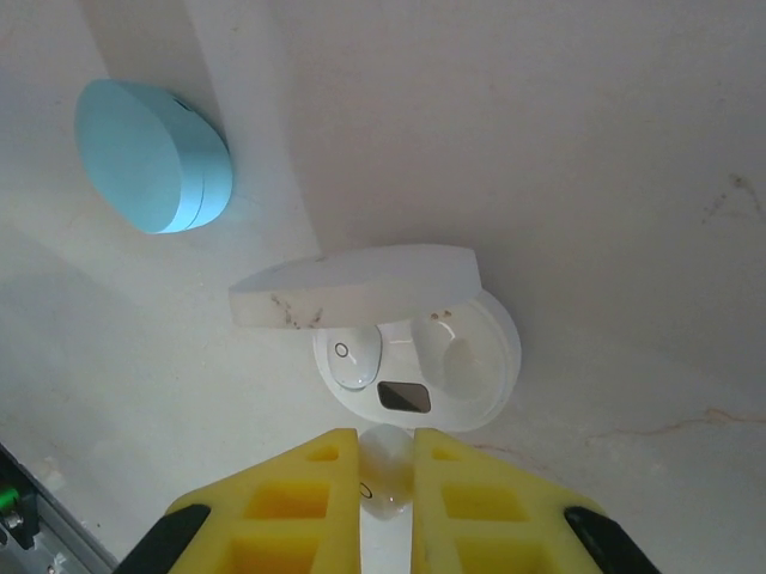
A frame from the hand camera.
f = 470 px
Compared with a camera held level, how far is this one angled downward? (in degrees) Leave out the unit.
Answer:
55
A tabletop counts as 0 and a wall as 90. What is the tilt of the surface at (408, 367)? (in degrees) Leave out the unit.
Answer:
4
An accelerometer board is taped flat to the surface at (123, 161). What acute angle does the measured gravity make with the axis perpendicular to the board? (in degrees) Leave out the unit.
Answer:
2
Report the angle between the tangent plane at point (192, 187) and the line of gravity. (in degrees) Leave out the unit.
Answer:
4
